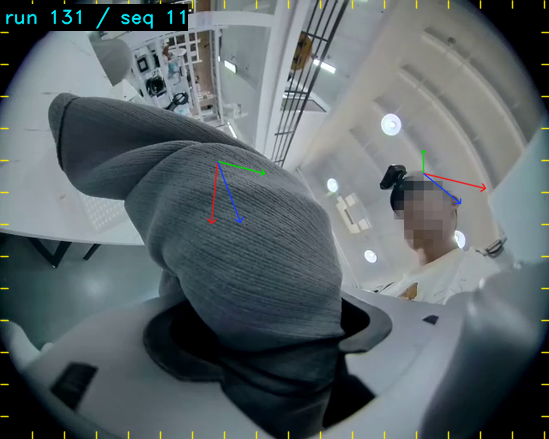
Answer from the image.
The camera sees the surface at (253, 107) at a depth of 2.48 metres.
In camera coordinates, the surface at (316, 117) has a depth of 3.51 metres.
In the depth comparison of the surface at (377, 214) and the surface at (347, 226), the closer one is the surface at (377, 214).
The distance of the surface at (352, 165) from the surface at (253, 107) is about 3.94 metres.
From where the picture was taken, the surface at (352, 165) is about 4.29 metres away.
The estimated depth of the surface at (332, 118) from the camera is 3.55 metres.
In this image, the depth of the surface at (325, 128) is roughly 4.02 metres.
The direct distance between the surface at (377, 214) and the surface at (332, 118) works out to 3.73 metres.
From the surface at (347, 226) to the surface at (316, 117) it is 4.25 metres.
